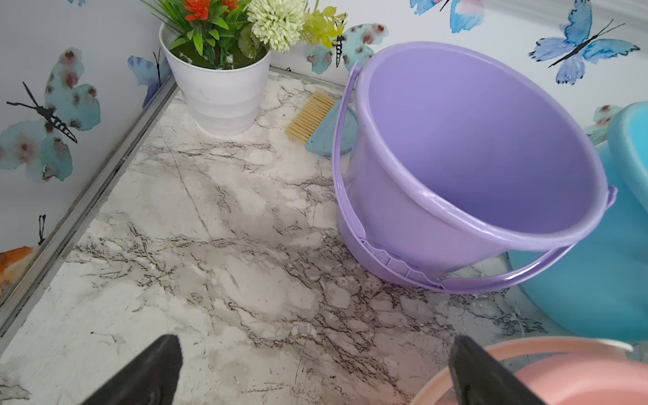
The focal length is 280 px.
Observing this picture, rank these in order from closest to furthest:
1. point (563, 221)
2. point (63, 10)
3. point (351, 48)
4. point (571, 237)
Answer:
point (571, 237), point (563, 221), point (63, 10), point (351, 48)

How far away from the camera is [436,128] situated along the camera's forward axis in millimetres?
330

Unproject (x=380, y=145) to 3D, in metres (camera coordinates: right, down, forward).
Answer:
(0.038, -0.036, 0.190)

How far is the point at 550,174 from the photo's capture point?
10.16 inches

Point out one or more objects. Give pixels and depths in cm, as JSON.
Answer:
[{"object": "white flower pot", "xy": [217, 97], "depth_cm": 31.7}, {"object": "small brush", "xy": [318, 122], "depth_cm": 43.8}]

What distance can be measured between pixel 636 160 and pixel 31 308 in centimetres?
53.9

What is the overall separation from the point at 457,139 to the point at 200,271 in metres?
0.32

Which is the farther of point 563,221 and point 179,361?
point 563,221

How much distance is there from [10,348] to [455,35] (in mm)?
637

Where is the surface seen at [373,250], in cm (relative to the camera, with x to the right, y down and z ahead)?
(4.5, 4.0, 25.7)

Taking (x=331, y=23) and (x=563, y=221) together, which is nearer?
(x=563, y=221)

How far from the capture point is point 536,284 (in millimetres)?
341

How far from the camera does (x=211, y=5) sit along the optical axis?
0.27 metres

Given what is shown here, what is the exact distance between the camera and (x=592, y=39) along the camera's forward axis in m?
0.42

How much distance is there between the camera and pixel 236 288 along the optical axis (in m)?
0.29

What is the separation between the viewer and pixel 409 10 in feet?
1.36

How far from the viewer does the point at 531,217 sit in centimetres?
25.9

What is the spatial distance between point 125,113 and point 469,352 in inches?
19.20
